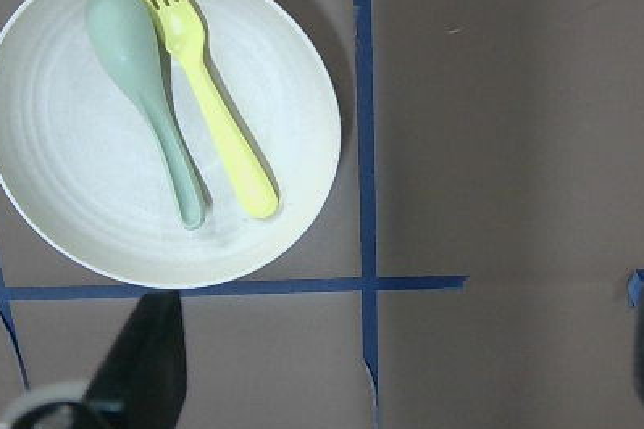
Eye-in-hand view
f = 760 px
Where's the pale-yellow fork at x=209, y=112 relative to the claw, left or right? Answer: left
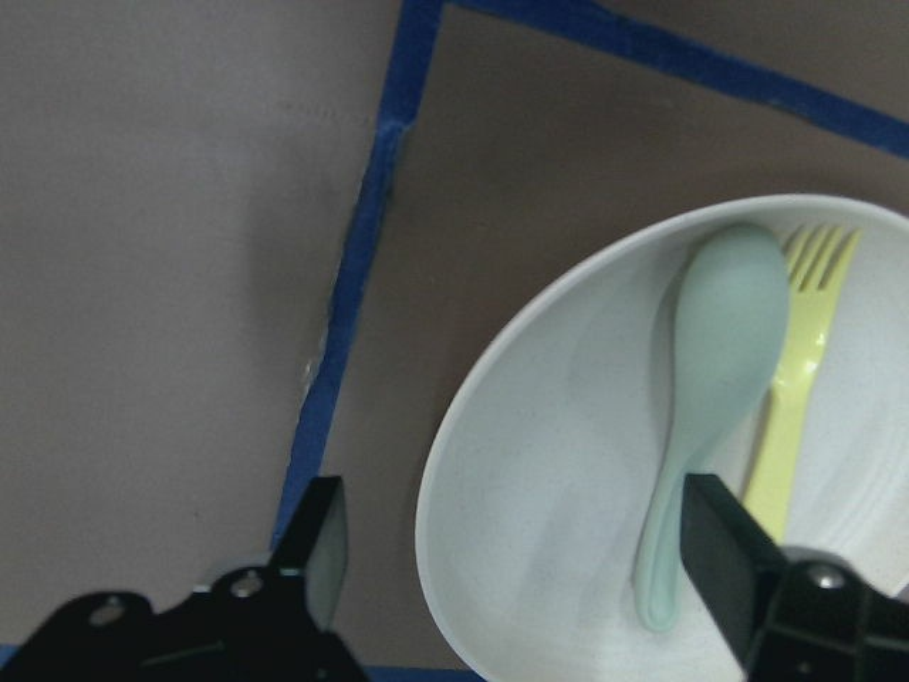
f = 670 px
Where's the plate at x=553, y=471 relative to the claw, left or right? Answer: right
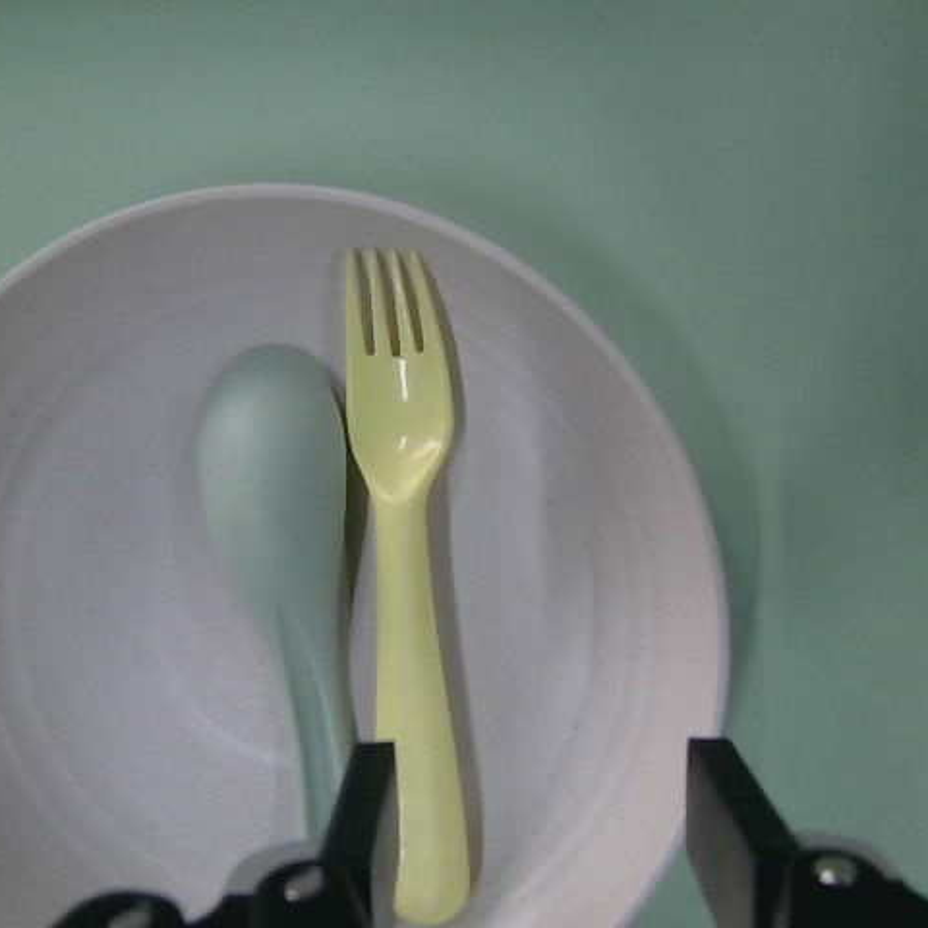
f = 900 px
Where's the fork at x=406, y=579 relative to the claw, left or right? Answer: left
